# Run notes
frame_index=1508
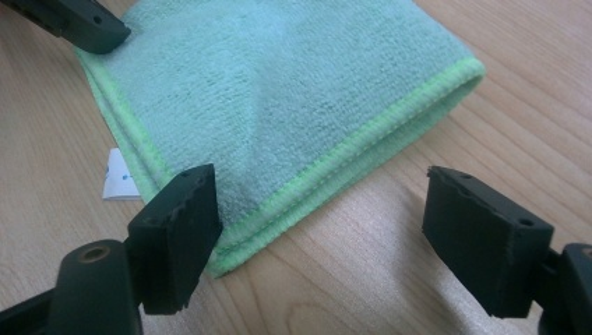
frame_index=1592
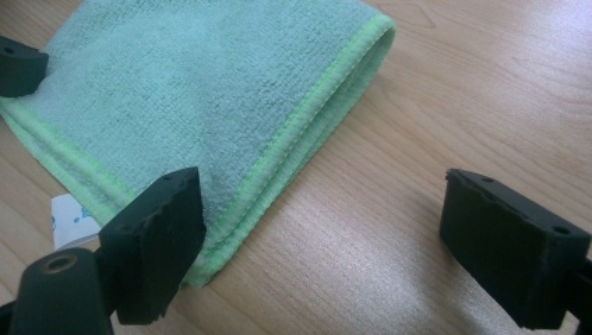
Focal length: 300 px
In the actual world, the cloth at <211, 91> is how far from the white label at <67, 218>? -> 7.0 cm
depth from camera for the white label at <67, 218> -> 10.8 cm
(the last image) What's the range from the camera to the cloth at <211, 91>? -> 9.9 cm
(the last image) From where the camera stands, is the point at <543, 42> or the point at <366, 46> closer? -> the point at <366, 46>
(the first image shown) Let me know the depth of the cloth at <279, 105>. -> 9.7 cm
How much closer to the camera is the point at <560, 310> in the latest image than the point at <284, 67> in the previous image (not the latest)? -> 4.4 cm
